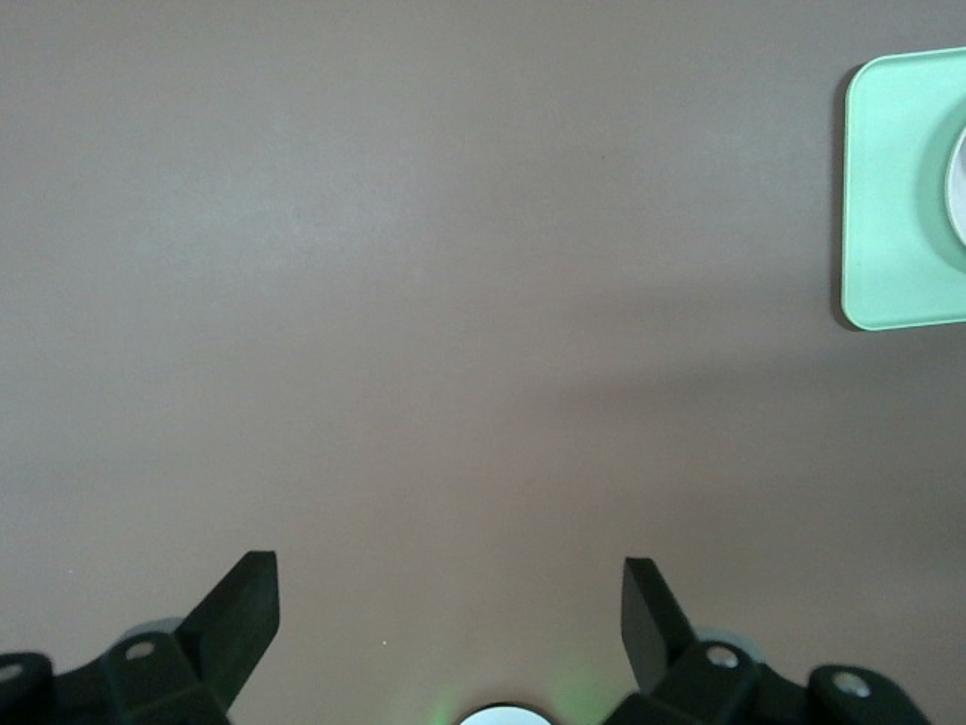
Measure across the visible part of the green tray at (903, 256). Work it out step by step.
Physical size: about 26.7 cm
Edges: (904, 55), (904, 327)
Apparent size = 327 - 55 = 272 px
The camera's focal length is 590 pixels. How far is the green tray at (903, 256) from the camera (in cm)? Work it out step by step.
Distance = focal length * physical size / apparent size = 590 * 26.7 / 272 = 57.9 cm
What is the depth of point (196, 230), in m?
0.59
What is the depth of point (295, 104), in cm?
56.9
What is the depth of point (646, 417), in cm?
63.3
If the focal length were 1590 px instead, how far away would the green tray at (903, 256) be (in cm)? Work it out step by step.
Distance = focal length * physical size / apparent size = 1590 * 26.7 / 272 = 156.1 cm
